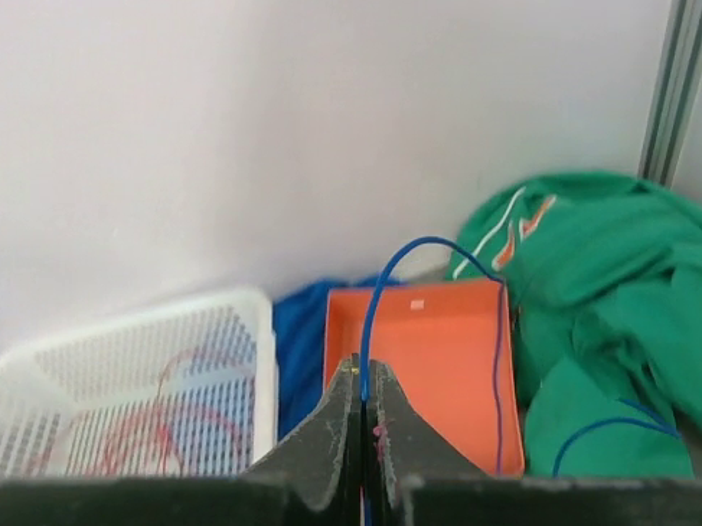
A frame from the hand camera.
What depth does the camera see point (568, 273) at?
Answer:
It's about 48.9cm away.
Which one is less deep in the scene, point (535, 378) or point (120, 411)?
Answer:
The nearer one is point (535, 378).
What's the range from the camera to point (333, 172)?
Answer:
57.2cm or so.
